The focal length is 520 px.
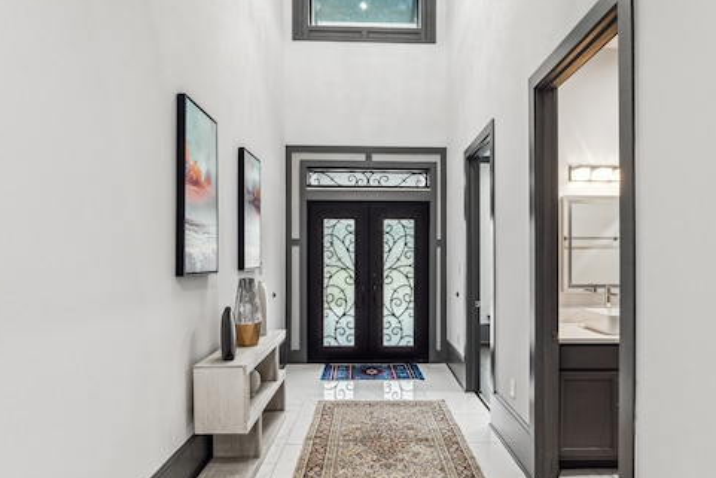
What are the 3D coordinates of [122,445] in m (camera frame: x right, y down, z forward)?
(-0.96, 0.85, 2.20)

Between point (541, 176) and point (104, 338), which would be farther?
point (541, 176)

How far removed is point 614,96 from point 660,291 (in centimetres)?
280

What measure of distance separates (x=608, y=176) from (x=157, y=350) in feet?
11.3

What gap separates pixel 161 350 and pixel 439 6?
562 centimetres

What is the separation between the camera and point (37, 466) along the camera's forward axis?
1.65m

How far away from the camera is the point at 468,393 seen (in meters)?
4.99

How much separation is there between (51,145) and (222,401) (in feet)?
5.84

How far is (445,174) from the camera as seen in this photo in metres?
6.45

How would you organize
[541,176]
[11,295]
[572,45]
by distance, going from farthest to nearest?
[541,176] > [572,45] > [11,295]

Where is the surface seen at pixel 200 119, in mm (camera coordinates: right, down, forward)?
(-924, -702, 3146)

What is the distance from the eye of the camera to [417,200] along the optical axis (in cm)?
654

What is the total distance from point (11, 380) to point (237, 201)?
2.71m

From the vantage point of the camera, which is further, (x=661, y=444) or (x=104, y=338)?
(x=104, y=338)

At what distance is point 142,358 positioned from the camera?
7.86 feet

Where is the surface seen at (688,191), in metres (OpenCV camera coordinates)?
(1.01, -0.15, 1.55)

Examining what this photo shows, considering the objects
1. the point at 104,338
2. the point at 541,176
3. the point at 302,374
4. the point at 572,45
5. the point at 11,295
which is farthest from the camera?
the point at 302,374

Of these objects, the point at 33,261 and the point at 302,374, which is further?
the point at 302,374

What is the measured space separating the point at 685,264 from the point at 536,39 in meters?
1.90

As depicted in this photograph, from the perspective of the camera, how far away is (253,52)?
4780mm

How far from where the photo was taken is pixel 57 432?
5.73ft

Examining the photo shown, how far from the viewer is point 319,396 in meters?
5.01

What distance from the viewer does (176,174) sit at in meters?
2.84
